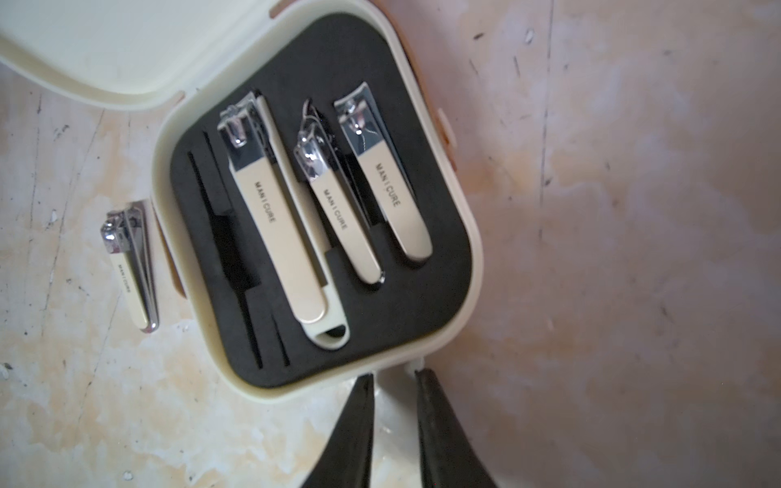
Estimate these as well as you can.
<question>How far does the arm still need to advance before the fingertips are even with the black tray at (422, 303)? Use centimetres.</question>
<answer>0.6</answer>
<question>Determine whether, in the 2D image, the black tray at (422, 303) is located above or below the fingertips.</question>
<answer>above</answer>
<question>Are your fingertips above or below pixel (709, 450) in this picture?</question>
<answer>above</answer>
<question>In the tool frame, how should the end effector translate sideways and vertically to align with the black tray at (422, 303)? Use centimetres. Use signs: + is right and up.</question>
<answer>0.9, 3.3</answer>
